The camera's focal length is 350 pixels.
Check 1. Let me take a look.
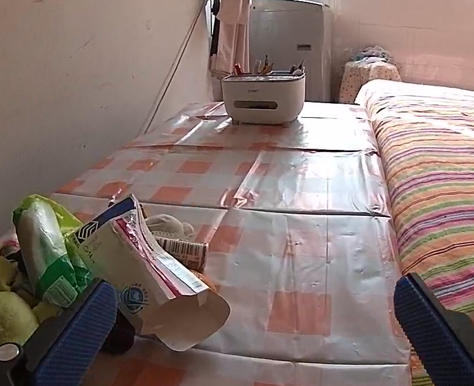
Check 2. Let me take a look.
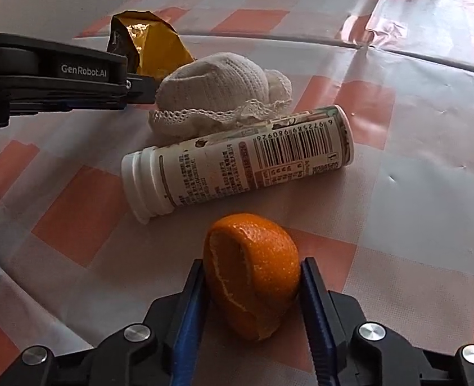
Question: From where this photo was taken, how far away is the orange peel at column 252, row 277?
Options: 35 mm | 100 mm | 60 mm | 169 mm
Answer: 100 mm

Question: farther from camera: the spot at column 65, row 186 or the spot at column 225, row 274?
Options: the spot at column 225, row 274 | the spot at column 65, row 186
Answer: the spot at column 65, row 186

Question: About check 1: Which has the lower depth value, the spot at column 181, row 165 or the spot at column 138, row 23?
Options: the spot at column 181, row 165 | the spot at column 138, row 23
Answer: the spot at column 181, row 165

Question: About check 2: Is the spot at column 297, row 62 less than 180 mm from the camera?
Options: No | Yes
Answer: No

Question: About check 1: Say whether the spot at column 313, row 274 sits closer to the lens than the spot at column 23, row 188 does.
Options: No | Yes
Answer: Yes

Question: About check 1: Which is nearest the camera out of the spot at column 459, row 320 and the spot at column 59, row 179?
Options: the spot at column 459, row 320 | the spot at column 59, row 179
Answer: the spot at column 459, row 320

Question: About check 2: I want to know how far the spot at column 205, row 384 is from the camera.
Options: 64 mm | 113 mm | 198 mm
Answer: 113 mm

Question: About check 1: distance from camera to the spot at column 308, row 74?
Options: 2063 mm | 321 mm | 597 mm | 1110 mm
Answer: 2063 mm

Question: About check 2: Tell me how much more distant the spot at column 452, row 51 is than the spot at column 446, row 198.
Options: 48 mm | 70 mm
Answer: 70 mm

